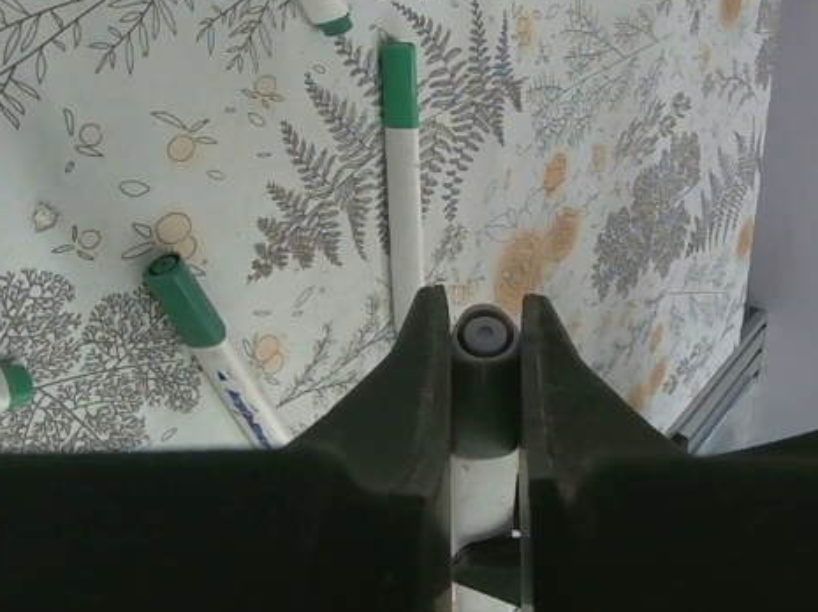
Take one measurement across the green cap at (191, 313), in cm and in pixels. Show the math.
Real span ~ 3.2 cm
Endpoints: (157, 258), (210, 345)
Span in the image = sqrt((210 - 157)**2 + (345 - 258)**2) = 102 px
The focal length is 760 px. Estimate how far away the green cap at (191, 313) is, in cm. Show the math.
Depth = focal length * real span / span in the image = 760 * 3.2 / 102 = 23.8 cm
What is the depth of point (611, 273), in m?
0.474
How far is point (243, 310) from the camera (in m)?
0.251
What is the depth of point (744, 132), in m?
0.625
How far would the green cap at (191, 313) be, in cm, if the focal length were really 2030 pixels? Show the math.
Depth = focal length * real span / span in the image = 2030 * 3.2 / 102 = 63.7 cm
